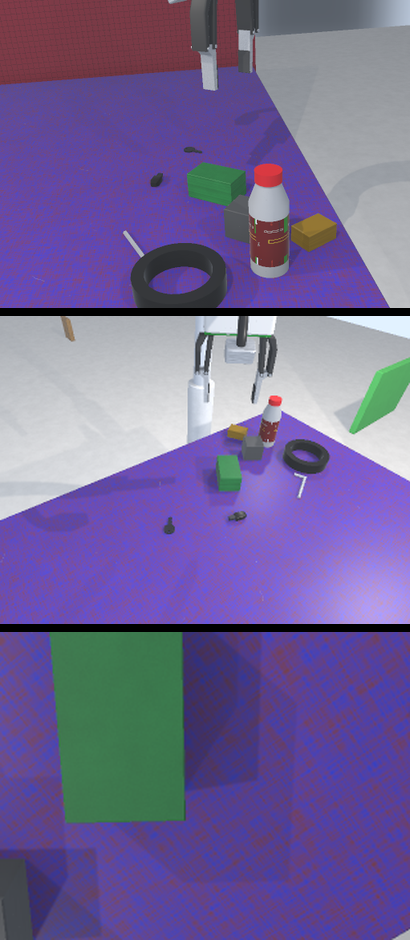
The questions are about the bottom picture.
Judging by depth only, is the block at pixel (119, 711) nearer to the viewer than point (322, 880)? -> yes
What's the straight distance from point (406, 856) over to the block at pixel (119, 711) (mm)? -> 145
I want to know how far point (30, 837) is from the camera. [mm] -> 293
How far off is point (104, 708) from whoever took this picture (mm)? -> 241
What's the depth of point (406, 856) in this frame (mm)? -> 304
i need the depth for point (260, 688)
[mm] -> 281
